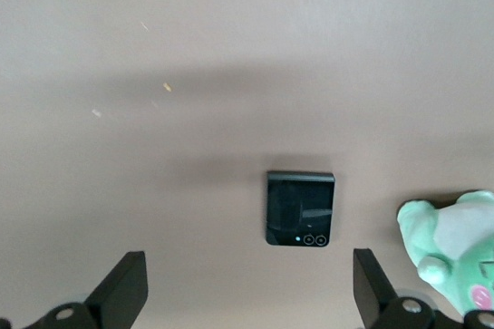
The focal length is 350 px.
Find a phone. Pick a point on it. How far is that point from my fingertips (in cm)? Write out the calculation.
Where the fingertips would meet: pixel (250, 256), depth ~ 16.4 cm
Phone: pixel (300, 197), depth ~ 35.8 cm
Ahead = object depth - fingertip depth = 35.8 - 16.4 = 19.4 cm
Right of the fingertips ~ 3.9 cm
Down from the fingertips ~ 1.0 cm
Distance = sqrt(ahead**2 + right**2 + down**2) = sqrt(19.4**2 + 3.9**2 + 1.0**2) = 19.8 cm
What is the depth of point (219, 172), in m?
0.368
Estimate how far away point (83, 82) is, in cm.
34.7
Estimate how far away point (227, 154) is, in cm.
36.2
